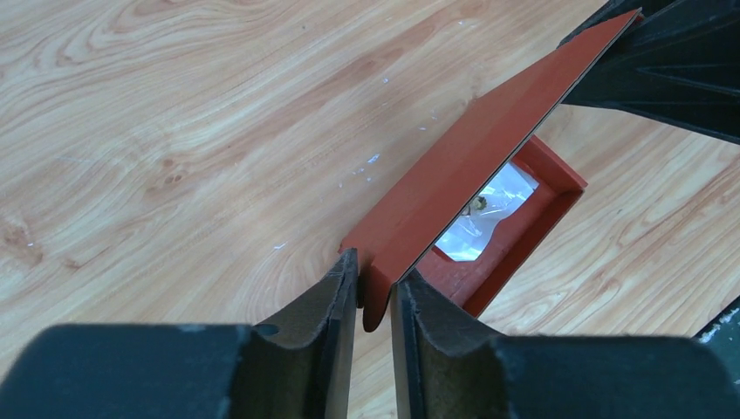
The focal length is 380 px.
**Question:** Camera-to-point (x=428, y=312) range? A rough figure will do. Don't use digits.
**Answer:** Three inches

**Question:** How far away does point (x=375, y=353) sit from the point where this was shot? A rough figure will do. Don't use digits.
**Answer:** Nine inches

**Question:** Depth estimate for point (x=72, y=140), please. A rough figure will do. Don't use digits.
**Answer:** Nine inches

